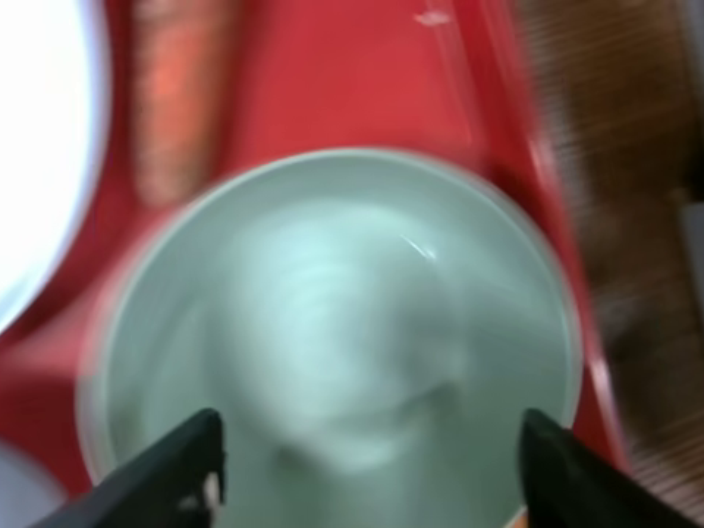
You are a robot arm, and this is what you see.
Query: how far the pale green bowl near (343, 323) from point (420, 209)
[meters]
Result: 0.044 meters.
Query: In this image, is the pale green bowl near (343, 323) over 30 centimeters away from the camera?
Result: No.
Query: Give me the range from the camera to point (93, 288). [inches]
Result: 5.9 inches.
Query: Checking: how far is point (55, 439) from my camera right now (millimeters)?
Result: 156 millimeters.
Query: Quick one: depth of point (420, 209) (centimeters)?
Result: 14.9 centimeters.
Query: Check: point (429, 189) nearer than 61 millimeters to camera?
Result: No.
